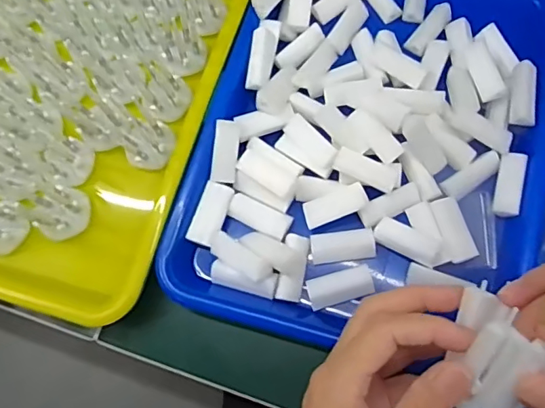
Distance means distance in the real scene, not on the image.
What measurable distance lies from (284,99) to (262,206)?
0.083 metres

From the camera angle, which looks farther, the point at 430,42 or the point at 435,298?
the point at 430,42

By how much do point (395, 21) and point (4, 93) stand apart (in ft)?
1.038

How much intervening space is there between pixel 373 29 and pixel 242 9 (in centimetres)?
10.9

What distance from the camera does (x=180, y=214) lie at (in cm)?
37.1

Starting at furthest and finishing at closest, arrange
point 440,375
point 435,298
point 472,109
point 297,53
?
point 297,53 → point 472,109 → point 435,298 → point 440,375

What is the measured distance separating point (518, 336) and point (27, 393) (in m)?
1.084

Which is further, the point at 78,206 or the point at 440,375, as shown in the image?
the point at 78,206

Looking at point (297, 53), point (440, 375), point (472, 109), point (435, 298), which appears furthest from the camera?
point (297, 53)

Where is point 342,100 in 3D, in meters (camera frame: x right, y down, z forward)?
(0.053, -0.079, 0.379)

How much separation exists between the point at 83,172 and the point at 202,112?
10.2 cm

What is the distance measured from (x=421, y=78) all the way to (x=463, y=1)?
10.6 centimetres

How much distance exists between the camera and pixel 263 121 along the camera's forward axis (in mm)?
382

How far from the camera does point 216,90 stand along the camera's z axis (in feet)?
1.270

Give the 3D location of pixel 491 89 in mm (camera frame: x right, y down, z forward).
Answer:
(162, -85, 359)

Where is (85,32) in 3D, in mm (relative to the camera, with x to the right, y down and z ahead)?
(-150, -138, 415)

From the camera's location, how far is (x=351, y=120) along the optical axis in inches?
14.36

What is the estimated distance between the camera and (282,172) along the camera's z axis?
1.213 feet

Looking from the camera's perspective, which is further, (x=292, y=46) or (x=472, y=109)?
(x=292, y=46)

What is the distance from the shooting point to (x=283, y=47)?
1.337 ft

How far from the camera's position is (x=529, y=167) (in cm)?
34.7

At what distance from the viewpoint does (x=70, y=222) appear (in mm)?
386

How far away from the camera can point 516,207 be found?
1.128 feet
